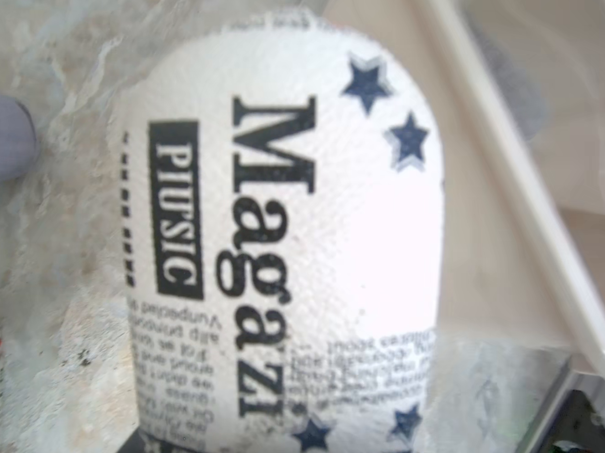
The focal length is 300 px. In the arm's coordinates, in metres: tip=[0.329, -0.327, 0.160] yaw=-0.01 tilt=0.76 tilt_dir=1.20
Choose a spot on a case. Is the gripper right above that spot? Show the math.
Case: pixel (280, 236)
Going straight down, the gripper lands at: (202, 353)
Gap right in the image ≈ -0.013 m (measured in the arm's xy plane; from this camera angle, the point appears right of the landing spot)
Gap up in the image ≈ 0.041 m
Image right, in the arm's axes = (cos(yaw), sin(yaw)) = (cos(-0.01), sin(-0.01)) = (1.000, -0.010)
Image up, in the arm's axes = (-sin(yaw), cos(yaw)) = (0.010, 1.000)
Move = gap right × image right + gap up × image up = -0.013 × (1.000, -0.010) + 0.041 × (0.010, 1.000) = (-0.013, 0.041) m
Goal = tip + move = (0.329, -0.327) + (-0.013, 0.041) = (0.316, -0.286) m
Length of the move = √((-0.013)² + 0.041²) = 0.043 m
Lined up (within 0.02 m)? 0.043 ≥ 0.02, so no
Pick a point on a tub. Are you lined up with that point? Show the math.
Tub: pixel (503, 197)
Going straight down, the gripper lands at: (202, 353)
Gap right in the image ≈ 0.139 m
Gap up in the image ≈ 0.085 m
Image right, in the arm's axes = (cos(yaw), sin(yaw)) = (cos(-0.01), sin(-0.01)) = (1.000, -0.010)
Image up, in the arm's axes = (-sin(yaw), cos(yaw)) = (0.010, 1.000)
Move = gap right × image right + gap up × image up = 0.139 × (1.000, -0.010) + 0.085 × (0.010, 1.000) = (0.140, 0.084) m
Goal = tip + move = (0.329, -0.327) + (0.140, 0.084) = (0.469, -0.243) m
Length of the move = √(0.140² + 0.084²) = 0.163 m
Lined up (within 0.02 m)? 0.163 ≥ 0.02, so no
